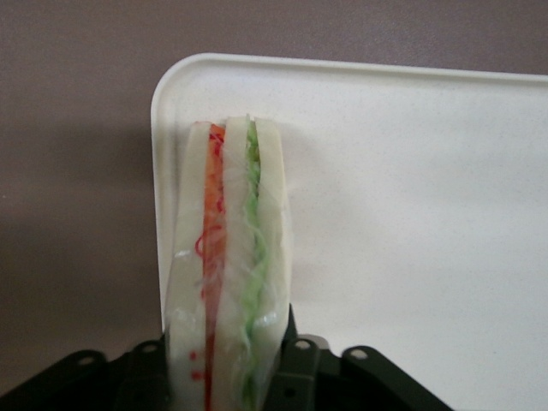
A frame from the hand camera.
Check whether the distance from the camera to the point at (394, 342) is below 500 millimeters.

Yes.

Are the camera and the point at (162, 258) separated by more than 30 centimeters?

No.

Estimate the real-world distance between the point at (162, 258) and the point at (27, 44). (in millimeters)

145 millimeters.

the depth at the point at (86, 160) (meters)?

0.205 meters.

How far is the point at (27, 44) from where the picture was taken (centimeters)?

18.6 centimeters.

